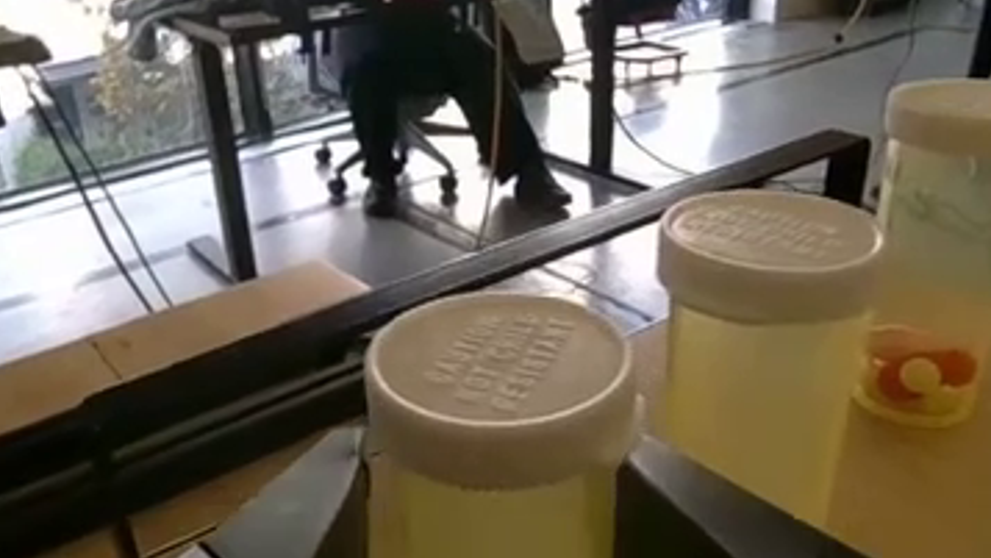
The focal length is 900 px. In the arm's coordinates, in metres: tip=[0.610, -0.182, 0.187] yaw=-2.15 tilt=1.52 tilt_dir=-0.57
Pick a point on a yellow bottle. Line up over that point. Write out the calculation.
Yellow bottle: pixel (498, 545)
Going straight down, the gripper lands at: (500, 460)
Offset right in the picture ≈ -0.002 m
Offset up in the picture ≈ -0.019 m
Picture right, in the arm's axes = (cos(yaw), sin(yaw)) = (cos(-2.15), sin(-2.15)) = (-0.547, -0.837)
Picture up, in the arm's axes = (-sin(yaw), cos(yaw)) = (0.837, -0.547)
Move = offset right × picture right + offset up × picture up = -0.002 × (-0.547, -0.837) + (-0.019) × (0.837, -0.547) = (-0.015, 0.012) m
Target = tip + move = (0.610, -0.182) + (-0.015, 0.012) = (0.595, -0.170) m
Length of the move = √((-0.015)² + 0.012²) = 0.019 m
Lined up before moving (within 0.02 m)? 0.019 < 0.02, so yes
